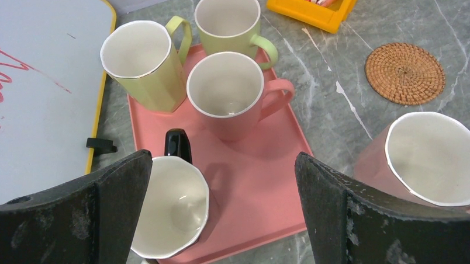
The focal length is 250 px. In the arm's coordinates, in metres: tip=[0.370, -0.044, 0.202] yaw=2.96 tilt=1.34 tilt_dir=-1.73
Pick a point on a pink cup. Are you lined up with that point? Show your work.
Pink cup: pixel (228, 89)
Where the gripper would land if lowered vertically: (240, 204)
Gap right in the image ≈ -0.012 m
Gap up in the image ≈ 0.136 m
Image right, in the arm's axes = (cos(yaw), sin(yaw)) = (cos(2.96), sin(2.96)) = (-0.984, 0.181)
Image up, in the arm's axes = (-sin(yaw), cos(yaw)) = (-0.181, -0.984)
Move = gap right × image right + gap up × image up = -0.012 × (-0.984, 0.181) + 0.136 × (-0.181, -0.984) = (-0.013, -0.136) m
Target = tip + move = (0.370, -0.044) + (-0.013, -0.136) = (0.357, -0.180) m
Length of the move = √((-0.013)² + (-0.136)²) = 0.137 m
Lined up (within 0.02 m)? 0.137 ≥ 0.02, so no
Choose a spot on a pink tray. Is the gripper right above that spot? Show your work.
Pink tray: pixel (247, 167)
Where the gripper would land if lowered vertically: (240, 204)
Gap right in the image ≈ 0.010 m
Gap up in the image ≈ 0.047 m
Image right, in the arm's axes = (cos(yaw), sin(yaw)) = (cos(2.96), sin(2.96)) = (-0.984, 0.181)
Image up, in the arm's axes = (-sin(yaw), cos(yaw)) = (-0.181, -0.984)
Move = gap right × image right + gap up × image up = 0.010 × (-0.984, 0.181) + 0.047 × (-0.181, -0.984) = (-0.018, -0.044) m
Target = tip + move = (0.370, -0.044) + (-0.018, -0.044) = (0.352, -0.088) m
Length of the move = √((-0.018)² + (-0.044)²) = 0.048 m
Lined up (within 0.02 m)? 0.048 ≥ 0.02, so no
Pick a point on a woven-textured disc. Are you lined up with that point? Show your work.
Woven-textured disc: pixel (403, 70)
Where the gripper would land if lowered vertically: (240, 204)
Gap right in the image ≈ 0.241 m
Gap up in the image ≈ 0.184 m
Image right, in the arm's axes = (cos(yaw), sin(yaw)) = (cos(2.96), sin(2.96)) = (-0.984, 0.181)
Image up, in the arm's axes = (-sin(yaw), cos(yaw)) = (-0.181, -0.984)
Move = gap right × image right + gap up × image up = 0.241 × (-0.984, 0.181) + 0.184 × (-0.181, -0.984) = (-0.270, -0.137) m
Target = tip + move = (0.370, -0.044) + (-0.270, -0.137) = (0.100, -0.181) m
Length of the move = √((-0.270)² + (-0.137)²) = 0.303 m
Lined up (within 0.02 m)? 0.303 ≥ 0.02, so no
